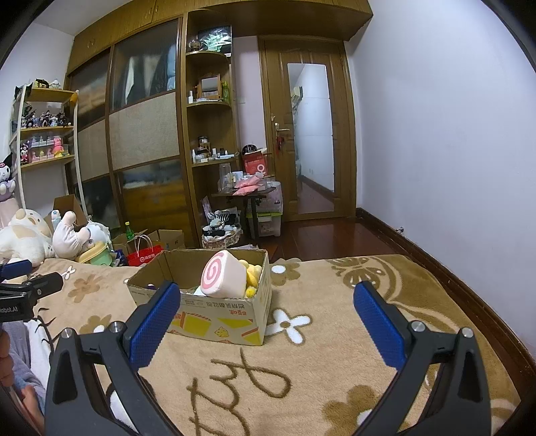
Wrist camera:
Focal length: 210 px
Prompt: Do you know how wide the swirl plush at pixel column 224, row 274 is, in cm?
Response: About 6.7 cm.

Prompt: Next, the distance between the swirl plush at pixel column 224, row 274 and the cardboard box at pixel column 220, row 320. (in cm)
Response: That's roughly 7.9 cm.

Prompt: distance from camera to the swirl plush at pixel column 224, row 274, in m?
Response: 0.278 m or so.

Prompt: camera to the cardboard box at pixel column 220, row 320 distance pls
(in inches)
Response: Close to 11.3 in.

